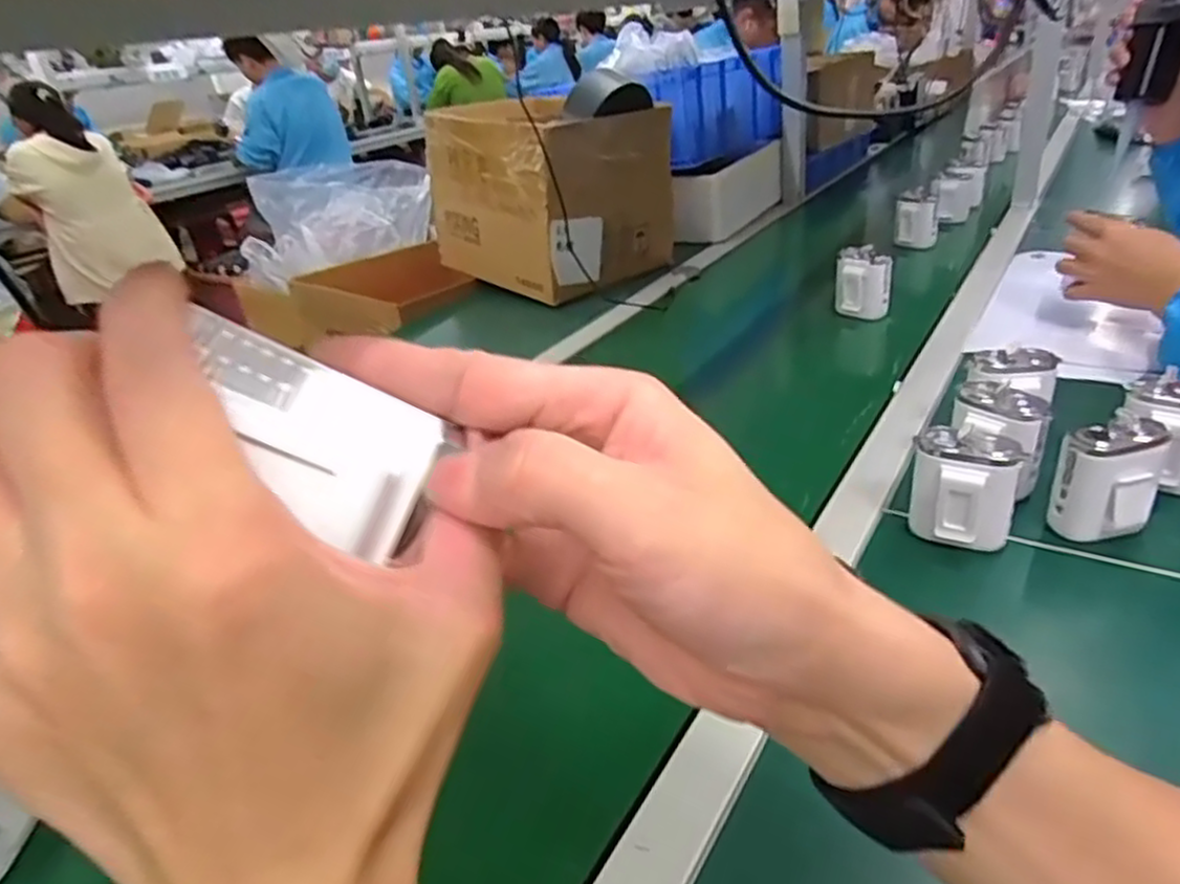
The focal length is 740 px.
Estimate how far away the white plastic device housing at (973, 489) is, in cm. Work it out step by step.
Edges: (975, 428), (950, 545)
Actual size ≈ 8.9 cm
Size in pixels = √((975 − 950)² + (545 − 428)²) = 120 px
Depth = focal length × actual size ÷ size in pixels = 740 × 8.9 ÷ 120 = 54.9 cm
